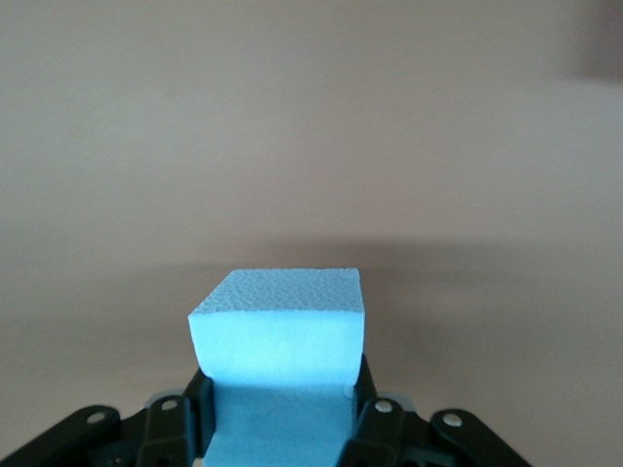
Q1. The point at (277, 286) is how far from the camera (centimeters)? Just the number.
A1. 15.3

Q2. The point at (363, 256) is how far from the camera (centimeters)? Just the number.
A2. 25.8

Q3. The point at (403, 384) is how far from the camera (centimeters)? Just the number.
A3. 27.2

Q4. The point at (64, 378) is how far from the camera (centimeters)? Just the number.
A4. 25.9

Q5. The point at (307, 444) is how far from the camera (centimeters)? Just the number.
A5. 13.6

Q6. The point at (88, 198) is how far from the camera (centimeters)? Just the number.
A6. 24.4

